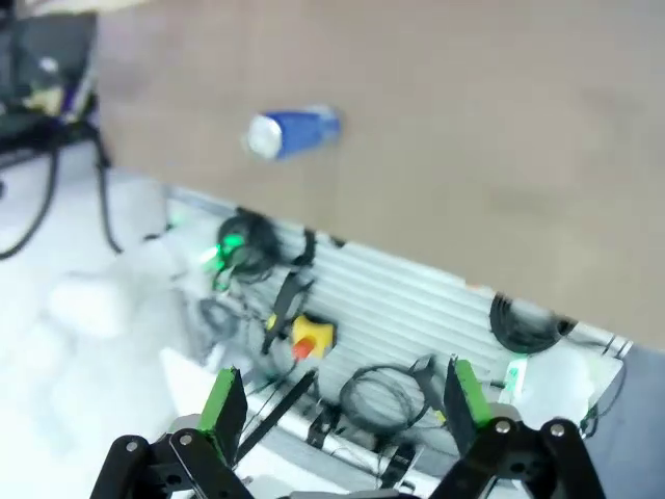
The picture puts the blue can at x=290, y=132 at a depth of 364 mm.
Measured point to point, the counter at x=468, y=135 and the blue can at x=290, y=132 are 198 mm apart.
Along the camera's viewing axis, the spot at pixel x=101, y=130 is 678 mm out.
